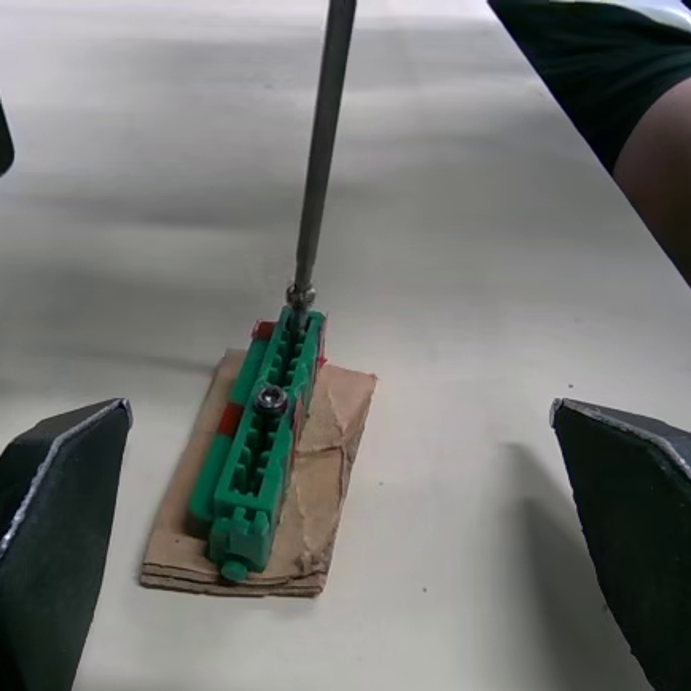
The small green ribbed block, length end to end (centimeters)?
4.3 centimeters

